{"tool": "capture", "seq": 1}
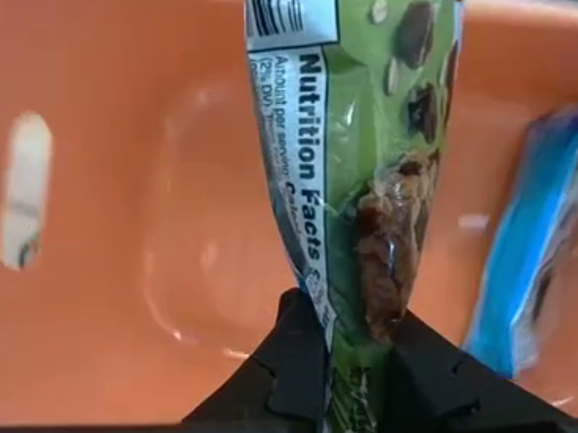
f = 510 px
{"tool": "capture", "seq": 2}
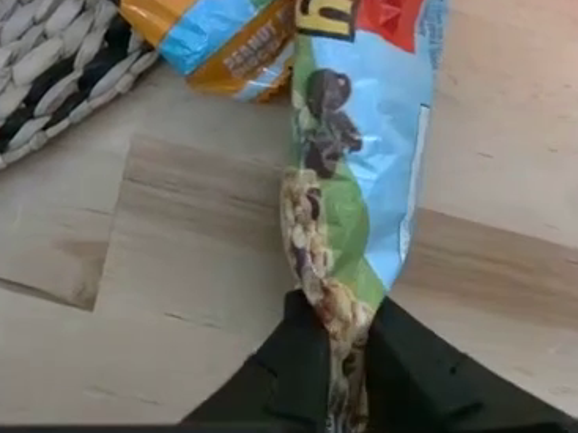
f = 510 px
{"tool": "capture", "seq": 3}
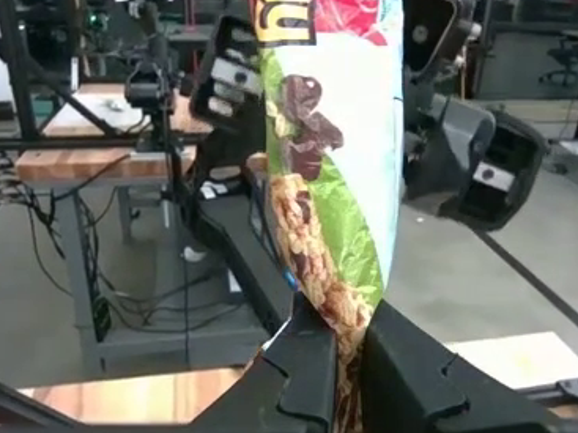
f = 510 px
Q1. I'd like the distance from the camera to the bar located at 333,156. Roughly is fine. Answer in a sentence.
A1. From the look of it, the bar located at 333,156 is 9 centimetres from the camera.

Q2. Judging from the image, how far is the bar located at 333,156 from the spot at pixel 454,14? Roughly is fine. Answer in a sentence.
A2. A straight line from the bar located at 333,156 to the spot at pixel 454,14 would be 19 centimetres long.

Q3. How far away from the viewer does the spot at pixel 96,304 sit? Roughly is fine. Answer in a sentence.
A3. The distance from the camera to the spot at pixel 96,304 is 156 centimetres.

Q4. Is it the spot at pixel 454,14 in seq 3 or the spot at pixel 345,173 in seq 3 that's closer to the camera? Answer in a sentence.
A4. Between the spot at pixel 454,14 in seq 3 and the spot at pixel 345,173 in seq 3, the one more in the foreground is the spot at pixel 345,173 in seq 3.

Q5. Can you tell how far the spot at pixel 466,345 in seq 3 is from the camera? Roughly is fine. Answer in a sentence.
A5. The spot at pixel 466,345 in seq 3 has a depth from the camera of 70 centimetres.

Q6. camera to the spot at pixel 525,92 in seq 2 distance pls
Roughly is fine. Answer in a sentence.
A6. The distance from the camera to the spot at pixel 525,92 in seq 2 is 11 centimetres.

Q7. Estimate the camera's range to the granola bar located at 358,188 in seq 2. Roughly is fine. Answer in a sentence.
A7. From the lens, the granola bar located at 358,188 in seq 2 is about 9 centimetres away.

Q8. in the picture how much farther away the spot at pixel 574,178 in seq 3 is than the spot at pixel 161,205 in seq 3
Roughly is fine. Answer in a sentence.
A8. The extra depth of the spot at pixel 574,178 in seq 3 over the spot at pixel 161,205 in seq 3 is 92 centimetres.

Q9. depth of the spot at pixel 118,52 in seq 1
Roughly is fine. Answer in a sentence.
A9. In camera coordinates, the spot at pixel 118,52 in seq 1 has a depth of 22 centimetres.

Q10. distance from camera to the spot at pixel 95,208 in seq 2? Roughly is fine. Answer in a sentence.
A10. From where the picture was taken, the spot at pixel 95,208 in seq 2 is about 12 centimetres away.

